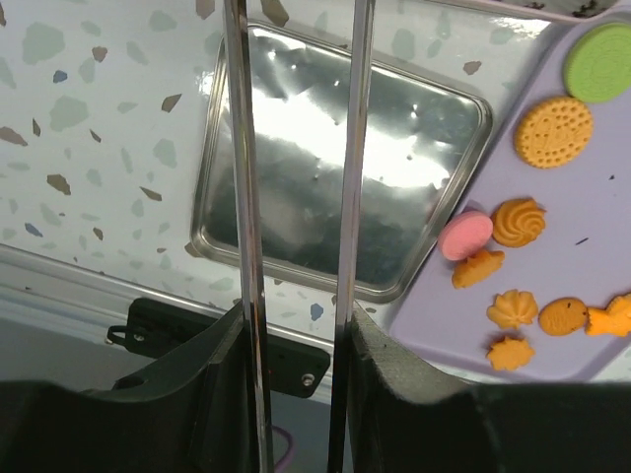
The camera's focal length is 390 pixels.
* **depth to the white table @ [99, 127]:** 27.3 centimeters.
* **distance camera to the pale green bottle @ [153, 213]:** Not found.
